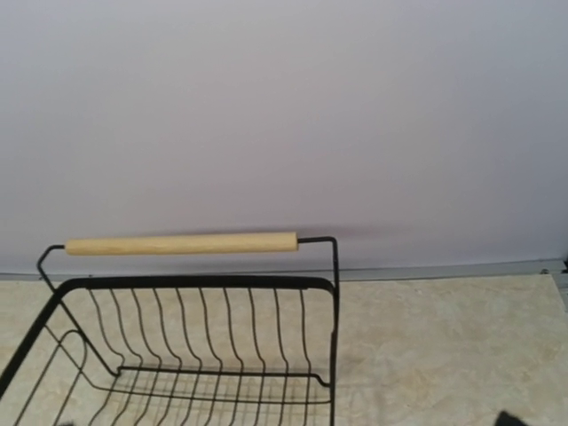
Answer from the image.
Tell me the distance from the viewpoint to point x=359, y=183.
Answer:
58.7 centimetres.
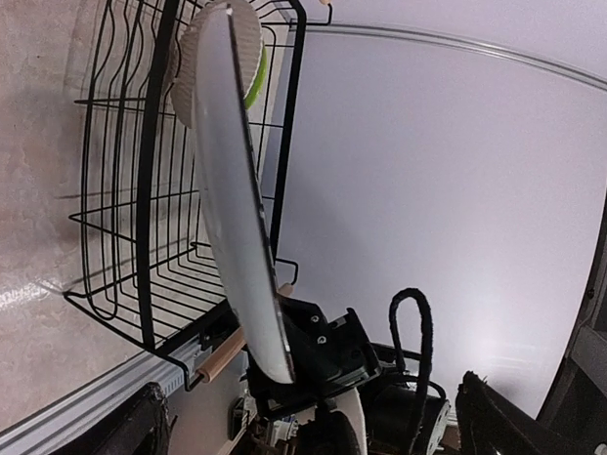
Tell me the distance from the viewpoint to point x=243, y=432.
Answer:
105.5 centimetres.
